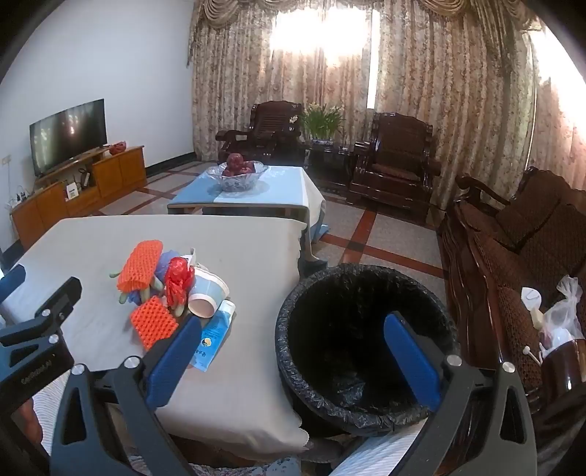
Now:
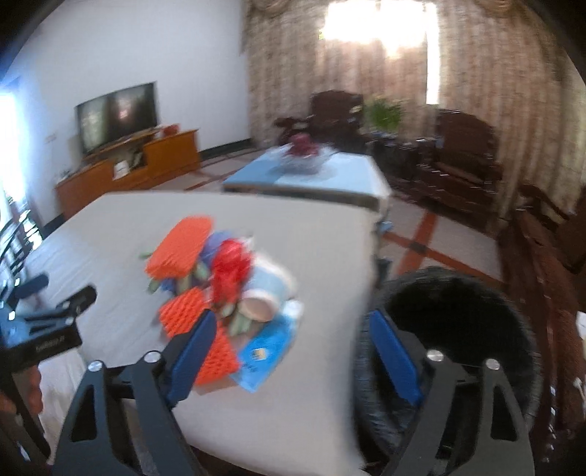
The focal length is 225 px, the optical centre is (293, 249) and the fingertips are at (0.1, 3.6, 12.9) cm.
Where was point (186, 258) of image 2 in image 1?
[146, 274]
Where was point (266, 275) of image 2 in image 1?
[206, 282]
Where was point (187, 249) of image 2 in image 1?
[146, 267]
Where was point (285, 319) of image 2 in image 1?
[223, 314]
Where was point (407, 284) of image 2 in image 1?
[318, 279]
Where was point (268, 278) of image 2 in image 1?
[207, 284]
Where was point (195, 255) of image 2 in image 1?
[152, 271]
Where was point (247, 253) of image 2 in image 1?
[191, 266]
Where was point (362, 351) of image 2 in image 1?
[279, 332]
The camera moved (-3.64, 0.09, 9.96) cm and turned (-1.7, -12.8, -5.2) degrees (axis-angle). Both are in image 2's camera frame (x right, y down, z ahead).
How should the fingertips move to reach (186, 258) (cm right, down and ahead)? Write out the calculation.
Match in image 1: (146, 274)
Lens distortion: too large to triangulate
Depth ~ 26.5 cm
Right of the camera ~ -13.8 cm
Down from the camera ~ 1.2 cm
Offset = (right, down, depth) - fingertips = (-13.8, 1.2, 26.5) - (0.1, 3.6, 12.9) = (-13.9, -2.4, 13.6) cm
Between the fingers? no
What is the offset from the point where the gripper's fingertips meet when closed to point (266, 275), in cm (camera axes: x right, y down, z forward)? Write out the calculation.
Match in image 1: (206, 282)
Lens distortion: small
Corrected for the turn = (206, 282) rotated by (1.7, 12.8, 5.2) degrees = (258, 268)
Parallax in x = 258 - 266 = -8 px, too small to triangulate
Depth ~ 30.3 cm
Right of the camera = (x - centre x) * depth / focal length = (266 - 293) * 30.3 / 225 = -3.6 cm
Down from the camera = (y - centre y) * depth / focal length = (275 - 249) * 30.3 / 225 = 3.5 cm
Offset = (right, down, depth) - fingertips = (-3.6, 3.5, 30.3) - (0.1, 3.6, 12.9) = (-3.7, -0.1, 17.4) cm
Between the fingers? no
